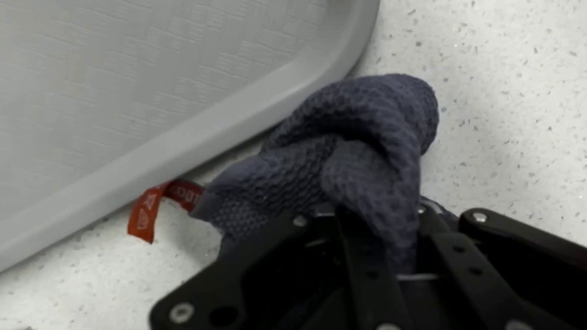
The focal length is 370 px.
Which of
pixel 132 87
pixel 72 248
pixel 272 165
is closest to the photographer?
pixel 272 165

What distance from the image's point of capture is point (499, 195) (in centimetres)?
19.4

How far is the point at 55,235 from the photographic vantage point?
6.90 inches

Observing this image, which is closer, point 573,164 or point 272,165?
point 272,165

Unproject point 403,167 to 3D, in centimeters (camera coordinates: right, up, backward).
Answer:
(3.7, -0.1, -12.2)

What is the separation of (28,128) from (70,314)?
0.105 m

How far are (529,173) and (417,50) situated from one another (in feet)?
0.294

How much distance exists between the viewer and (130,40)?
6.59 inches

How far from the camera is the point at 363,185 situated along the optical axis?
0.122m

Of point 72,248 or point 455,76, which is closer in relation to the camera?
point 455,76

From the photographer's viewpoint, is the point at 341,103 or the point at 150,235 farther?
the point at 150,235

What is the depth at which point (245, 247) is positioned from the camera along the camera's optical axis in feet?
0.352

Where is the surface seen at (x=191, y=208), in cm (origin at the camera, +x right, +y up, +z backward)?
(-5.2, -2.2, -18.6)

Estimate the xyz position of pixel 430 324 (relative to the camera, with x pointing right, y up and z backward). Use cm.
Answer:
(3.0, -3.5, -8.1)

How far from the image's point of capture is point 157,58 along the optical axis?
170 mm

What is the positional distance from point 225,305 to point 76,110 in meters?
0.138

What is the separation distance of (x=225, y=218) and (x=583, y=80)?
0.185m

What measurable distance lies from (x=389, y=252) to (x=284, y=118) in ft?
0.262

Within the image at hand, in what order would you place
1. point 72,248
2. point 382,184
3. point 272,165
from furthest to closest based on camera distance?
point 72,248, point 272,165, point 382,184

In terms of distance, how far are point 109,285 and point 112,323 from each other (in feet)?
0.077

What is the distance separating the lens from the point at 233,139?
166 millimetres

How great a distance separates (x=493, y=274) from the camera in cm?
8.6

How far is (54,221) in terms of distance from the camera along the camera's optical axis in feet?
0.573
